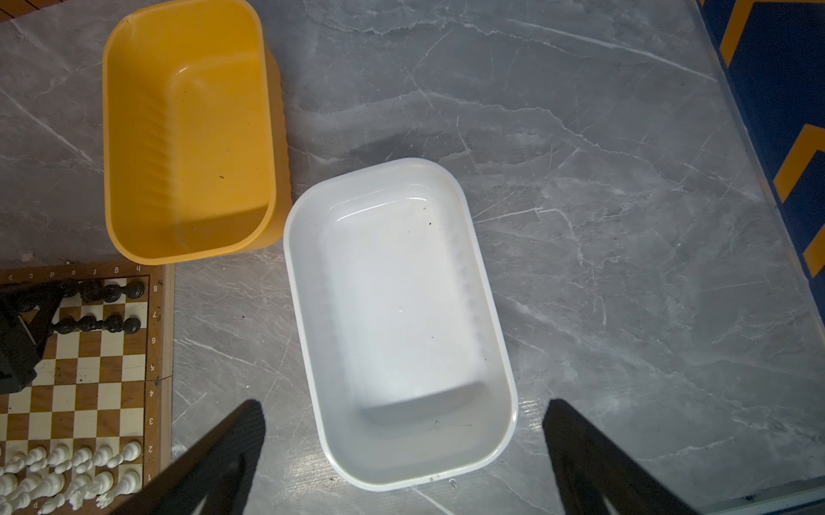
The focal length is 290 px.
Looking down the gripper's axis, the fingertips are behind the equally yellow tub at (199, 195) by 26.3 cm.
The gap between the jaw tips and the board at (96, 399) is about 39.3 cm.
In the left-right direction, the equally yellow tub at (199, 195) is displaced from the claw by 22.9 cm to the left.
